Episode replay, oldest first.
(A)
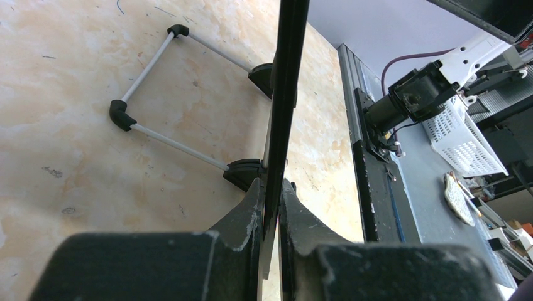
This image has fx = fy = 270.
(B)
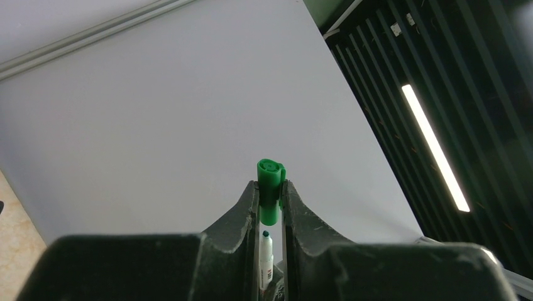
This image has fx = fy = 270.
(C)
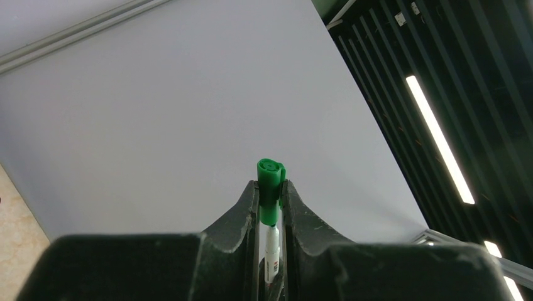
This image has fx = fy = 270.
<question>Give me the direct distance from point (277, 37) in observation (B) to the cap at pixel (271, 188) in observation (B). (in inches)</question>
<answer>roughly 30.8 inches</answer>
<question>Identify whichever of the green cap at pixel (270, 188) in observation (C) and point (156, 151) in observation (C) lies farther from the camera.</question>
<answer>Point (156, 151) in observation (C) sits farther back.</answer>
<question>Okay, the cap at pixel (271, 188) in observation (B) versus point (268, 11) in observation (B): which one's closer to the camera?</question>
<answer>I'd say the cap at pixel (271, 188) in observation (B).</answer>
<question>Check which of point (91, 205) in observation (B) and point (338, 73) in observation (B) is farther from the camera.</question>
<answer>Looks like point (338, 73) in observation (B).</answer>
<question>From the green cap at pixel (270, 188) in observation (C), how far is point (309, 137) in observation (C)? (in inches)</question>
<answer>roughly 27.5 inches</answer>
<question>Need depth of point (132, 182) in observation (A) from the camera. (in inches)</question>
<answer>Close to 7.4 inches.</answer>
